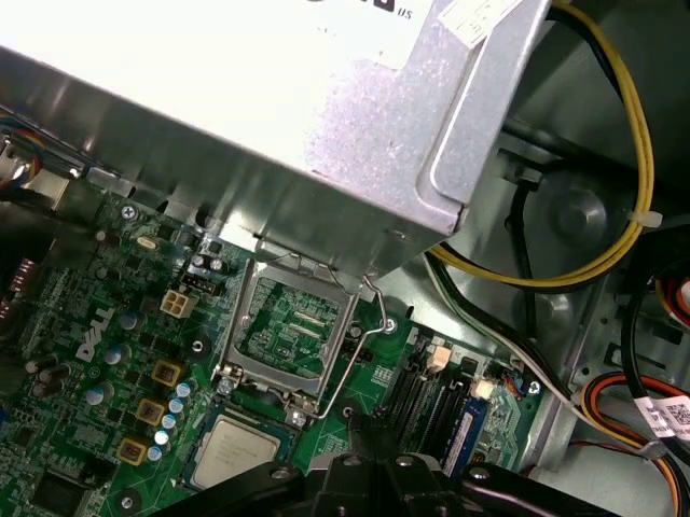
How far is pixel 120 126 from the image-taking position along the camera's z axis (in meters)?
0.08

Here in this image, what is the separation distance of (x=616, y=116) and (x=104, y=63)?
0.18 meters

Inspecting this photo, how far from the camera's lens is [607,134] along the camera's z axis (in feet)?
0.60

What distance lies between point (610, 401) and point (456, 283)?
0.262ft

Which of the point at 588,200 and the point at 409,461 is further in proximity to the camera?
the point at 588,200

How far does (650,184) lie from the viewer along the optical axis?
0.13 meters

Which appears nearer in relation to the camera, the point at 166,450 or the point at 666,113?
the point at 666,113

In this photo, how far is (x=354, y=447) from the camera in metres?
0.12

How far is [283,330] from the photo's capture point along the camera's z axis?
7.77 inches

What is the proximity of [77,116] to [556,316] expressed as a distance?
0.689ft

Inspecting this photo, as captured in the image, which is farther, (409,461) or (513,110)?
(513,110)

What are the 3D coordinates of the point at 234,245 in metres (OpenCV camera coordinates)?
(-0.052, -0.009, 0.201)

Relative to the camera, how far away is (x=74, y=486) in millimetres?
187

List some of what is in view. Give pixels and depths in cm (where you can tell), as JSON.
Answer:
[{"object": "silver-grey power supply box", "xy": [271, 120], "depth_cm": 6.0}, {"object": "wire lever", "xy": [345, 373]}]

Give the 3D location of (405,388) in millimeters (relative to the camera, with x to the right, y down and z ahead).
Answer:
(27, 56, 192)

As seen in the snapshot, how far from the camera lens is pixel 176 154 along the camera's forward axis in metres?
0.09

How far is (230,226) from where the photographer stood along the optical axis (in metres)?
0.21

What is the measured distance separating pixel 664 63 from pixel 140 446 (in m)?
0.24
